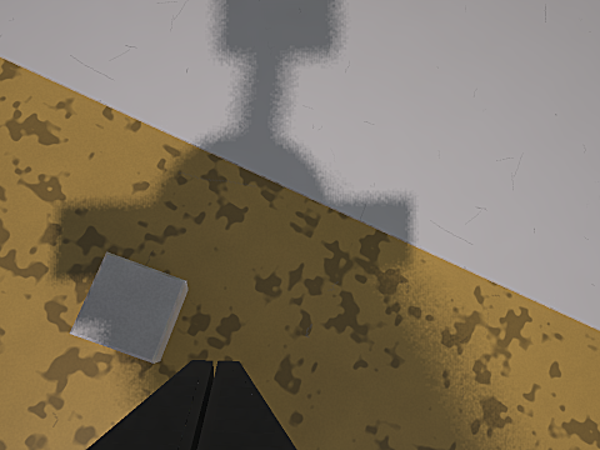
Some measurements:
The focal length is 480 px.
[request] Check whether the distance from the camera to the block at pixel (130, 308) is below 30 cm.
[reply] yes
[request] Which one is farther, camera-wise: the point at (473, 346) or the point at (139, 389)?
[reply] the point at (473, 346)
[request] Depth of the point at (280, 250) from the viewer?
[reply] 18.0 cm
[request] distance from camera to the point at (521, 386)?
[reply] 18.6 cm
